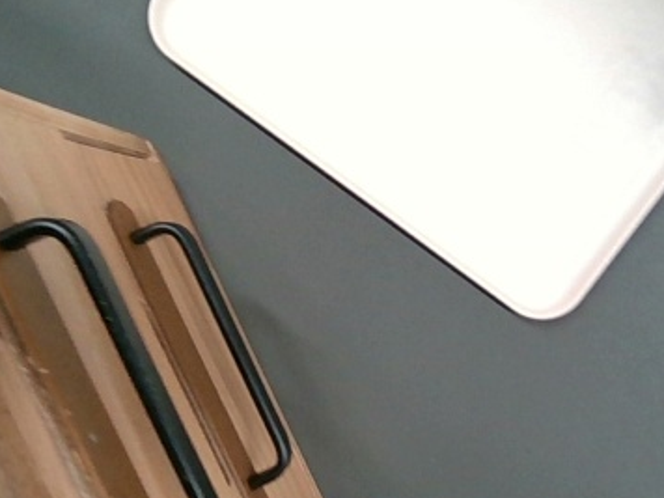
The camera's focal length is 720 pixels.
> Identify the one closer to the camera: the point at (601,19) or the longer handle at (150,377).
the longer handle at (150,377)
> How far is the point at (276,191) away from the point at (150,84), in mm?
122 mm
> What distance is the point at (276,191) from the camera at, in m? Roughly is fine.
0.55 m
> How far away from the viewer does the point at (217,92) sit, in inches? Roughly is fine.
22 in
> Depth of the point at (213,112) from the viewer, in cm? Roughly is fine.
56 cm
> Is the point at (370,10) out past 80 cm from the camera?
no
